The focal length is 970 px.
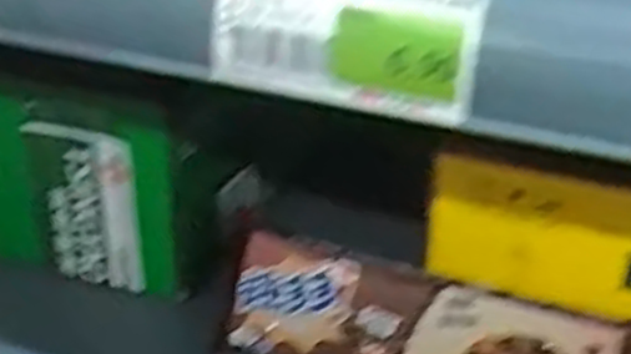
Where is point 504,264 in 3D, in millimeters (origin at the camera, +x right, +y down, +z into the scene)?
(91, 42, 468)

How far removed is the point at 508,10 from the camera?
0.27 m

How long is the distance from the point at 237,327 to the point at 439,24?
264 mm

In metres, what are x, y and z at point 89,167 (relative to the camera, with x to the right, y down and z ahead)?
(-0.120, -0.005, 0.517)

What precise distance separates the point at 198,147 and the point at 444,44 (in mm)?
266

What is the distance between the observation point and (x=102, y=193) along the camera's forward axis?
0.53m

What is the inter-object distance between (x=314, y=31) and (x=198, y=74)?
4.1cm

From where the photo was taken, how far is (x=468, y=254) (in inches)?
18.65

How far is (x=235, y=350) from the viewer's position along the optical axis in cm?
50.5

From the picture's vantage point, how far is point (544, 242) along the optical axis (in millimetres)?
452

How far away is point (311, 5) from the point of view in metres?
0.29

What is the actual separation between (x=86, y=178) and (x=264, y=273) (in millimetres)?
113

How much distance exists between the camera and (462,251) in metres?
0.47

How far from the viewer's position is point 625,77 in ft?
0.87

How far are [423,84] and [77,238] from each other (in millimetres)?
318

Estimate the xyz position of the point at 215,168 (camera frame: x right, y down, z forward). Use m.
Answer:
(-0.057, -0.004, 0.552)

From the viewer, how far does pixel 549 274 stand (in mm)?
459
